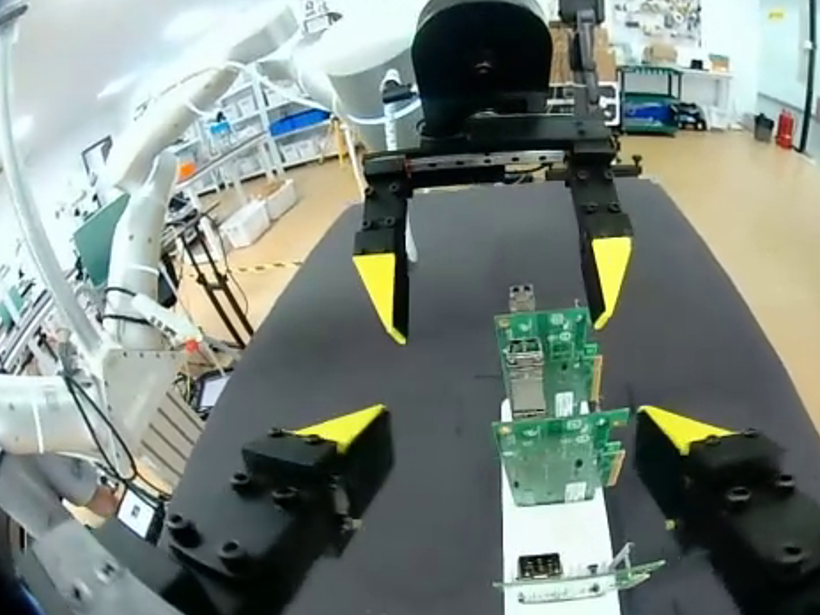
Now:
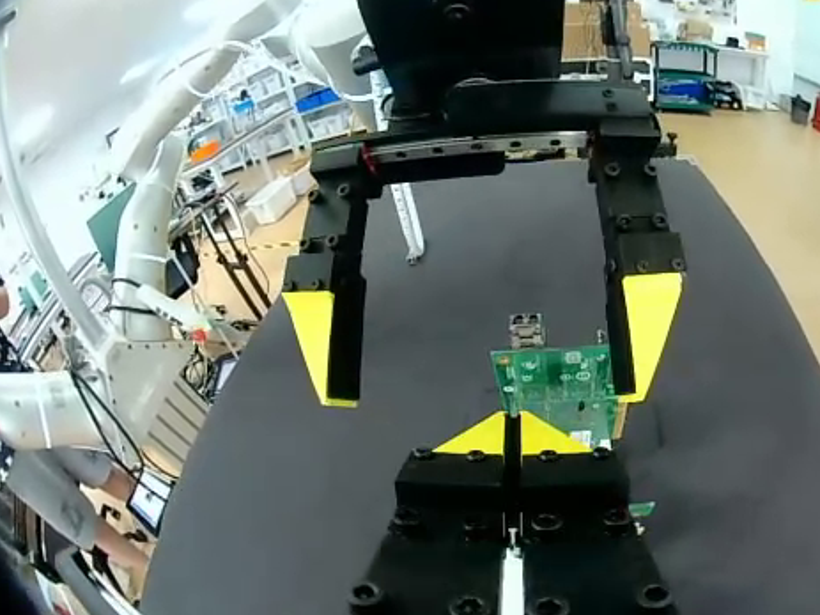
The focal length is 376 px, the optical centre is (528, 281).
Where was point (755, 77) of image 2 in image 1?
[719, 97]
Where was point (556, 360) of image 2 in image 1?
[545, 322]
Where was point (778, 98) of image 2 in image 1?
[741, 117]
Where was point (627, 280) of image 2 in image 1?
[595, 242]
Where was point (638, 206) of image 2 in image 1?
[600, 198]
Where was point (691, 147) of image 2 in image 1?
[655, 168]
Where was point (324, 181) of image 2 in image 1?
[376, 182]
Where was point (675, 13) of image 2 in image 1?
[641, 37]
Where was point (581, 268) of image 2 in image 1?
[555, 274]
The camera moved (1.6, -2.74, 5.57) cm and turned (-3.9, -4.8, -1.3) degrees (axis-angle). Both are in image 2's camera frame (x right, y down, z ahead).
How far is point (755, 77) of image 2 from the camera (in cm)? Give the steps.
In image 1: (719, 97)
Lens distortion: too large to triangulate
Estimated depth ≈ 332.6 cm
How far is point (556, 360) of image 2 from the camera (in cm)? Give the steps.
In image 1: (545, 322)
Lens distortion: small
Corrected for the turn = (545, 322) rotated by (3.9, 4.8, 1.3) degrees = (576, 297)
Shift in y = 297 - 360 = -63 px
Pixels from centre = 297 - 281 = 16 px
Depth = (focal length * move down - pixels from centre * move ahead) / shift = (376 * (-2.74) - 16 * 5.57) / (-63) = (-1030.24 - 89.12) / (-63) = -1119.36 / (-63) = 17.8 cm
